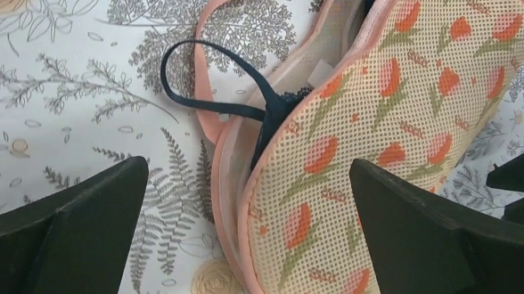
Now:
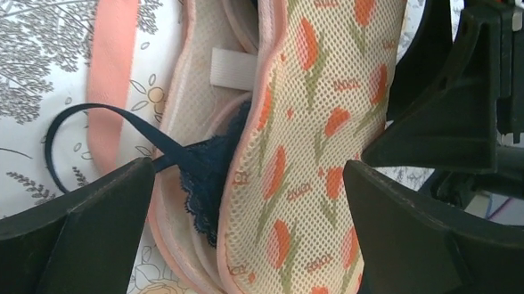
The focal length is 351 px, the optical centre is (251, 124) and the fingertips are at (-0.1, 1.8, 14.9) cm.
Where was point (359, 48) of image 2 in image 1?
[433, 109]
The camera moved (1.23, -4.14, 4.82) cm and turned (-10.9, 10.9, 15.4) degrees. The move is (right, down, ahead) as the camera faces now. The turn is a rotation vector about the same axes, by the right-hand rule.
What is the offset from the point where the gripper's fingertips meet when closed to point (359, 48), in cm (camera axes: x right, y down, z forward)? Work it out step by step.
Match in image 1: (433, 109)
Lens distortion: small
Without the rotation = (433, 109) rotated by (10.9, -10.9, -15.4) degrees = (342, 7)
Disparity in y = 7 − 48 = -41 px
Pixels from centre = 7 − 124 = -117 px
Depth = (focal length × move down − pixels from centre × move ahead) / disparity = (351 × (-4.14) − (-117) × 4.82) / (-41) = (-1453.14 − (-563.94)) / (-41) = -889.2 / (-41) = 21.7 cm
Right of the camera = (x − centre x) × depth / focal length = (359 − 251) × 21.7 / 351 = 6.7 cm
Down from the camera = (y − centre y) × depth / focal length = (48 − 124) × 21.7 / 351 = -4.7 cm
From the fingertips = (right, down, depth) − fingertips = (6.7, -4.7, 21.7) − (-0.1, 1.8, 14.9) = (6.8, -6.5, 6.8) cm
Would the fingertips close on that exact spot? no
